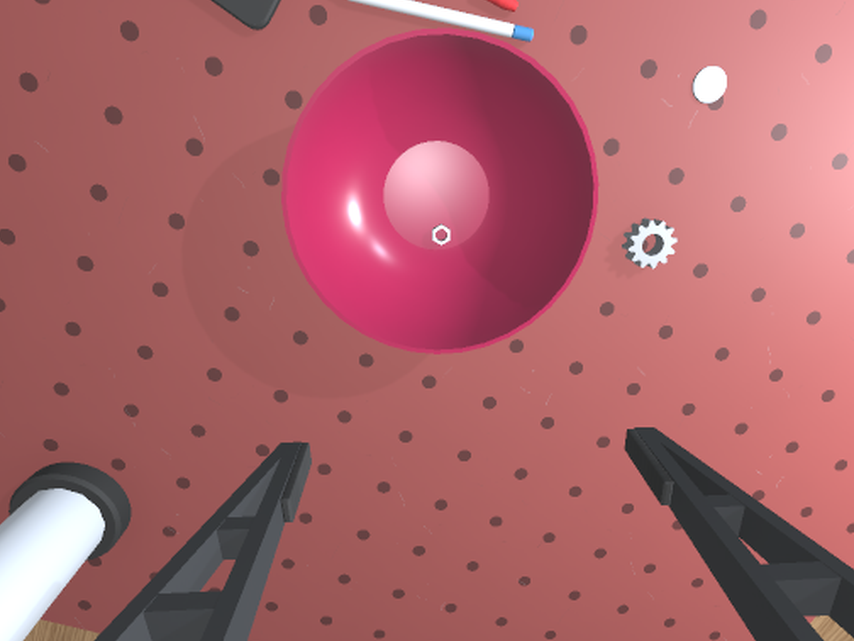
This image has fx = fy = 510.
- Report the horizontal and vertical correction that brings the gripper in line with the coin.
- 19.3 cm to the right, 10.3 cm up.
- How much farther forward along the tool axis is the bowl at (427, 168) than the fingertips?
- Around 27.7 cm.
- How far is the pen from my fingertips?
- Around 31.1 cm.
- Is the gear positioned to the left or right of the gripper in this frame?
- Right.
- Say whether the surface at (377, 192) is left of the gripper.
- Yes.
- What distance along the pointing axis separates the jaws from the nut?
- Around 26.9 cm.
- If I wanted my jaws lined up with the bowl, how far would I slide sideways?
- 0.4 cm to the left.
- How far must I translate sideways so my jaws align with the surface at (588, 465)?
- 13.9 cm to the right.
